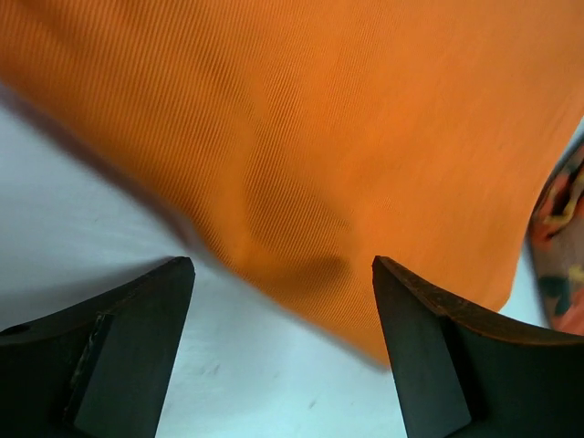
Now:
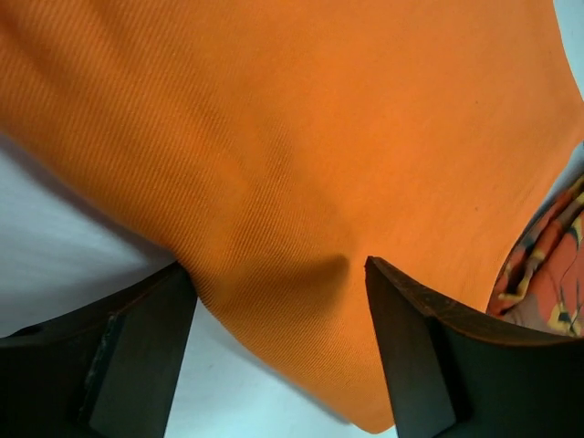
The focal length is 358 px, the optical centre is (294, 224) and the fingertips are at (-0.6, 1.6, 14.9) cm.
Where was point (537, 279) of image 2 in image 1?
[583, 202]
